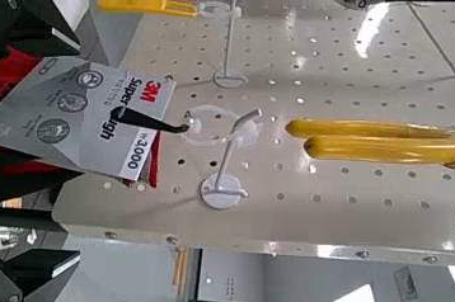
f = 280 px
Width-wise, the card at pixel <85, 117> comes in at 0.084 metres.
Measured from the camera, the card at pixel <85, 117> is 0.153 metres away.
